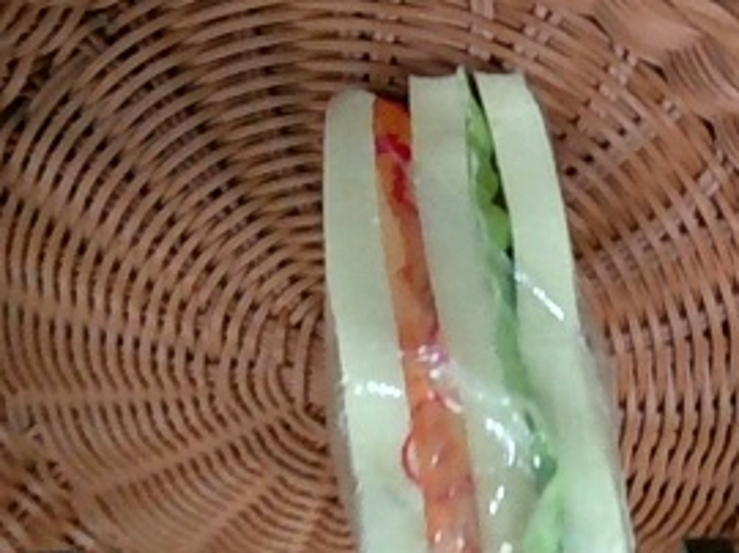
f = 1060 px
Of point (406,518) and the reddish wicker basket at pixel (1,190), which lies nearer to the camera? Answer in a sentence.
For point (406,518) versus the reddish wicker basket at pixel (1,190), closer to the camera is point (406,518).
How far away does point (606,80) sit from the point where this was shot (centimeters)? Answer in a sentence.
From where the picture was taken, point (606,80) is about 23.6 cm away.
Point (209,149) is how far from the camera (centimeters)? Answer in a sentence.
Relative to the camera, point (209,149) sits at a depth of 26.9 cm.
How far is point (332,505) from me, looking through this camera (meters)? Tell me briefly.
The range from the camera to point (332,505) is 0.305 m.
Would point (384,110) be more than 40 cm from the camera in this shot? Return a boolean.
False
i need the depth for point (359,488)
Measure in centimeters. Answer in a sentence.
From where the picture was taken, point (359,488) is about 20.1 cm away.
